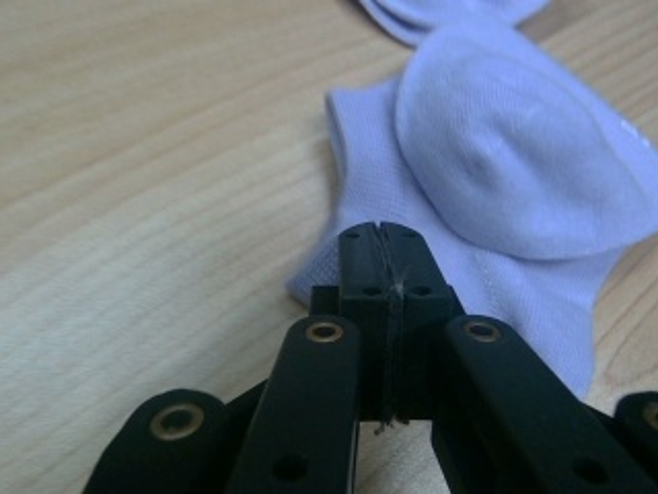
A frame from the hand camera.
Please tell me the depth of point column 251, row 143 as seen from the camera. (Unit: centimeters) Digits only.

13.0

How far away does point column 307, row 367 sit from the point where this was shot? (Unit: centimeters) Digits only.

6.2

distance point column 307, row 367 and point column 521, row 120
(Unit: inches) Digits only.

3.1

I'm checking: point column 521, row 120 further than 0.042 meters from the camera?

Yes.

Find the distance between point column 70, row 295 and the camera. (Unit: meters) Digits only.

0.106

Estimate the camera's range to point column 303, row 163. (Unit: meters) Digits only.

0.129

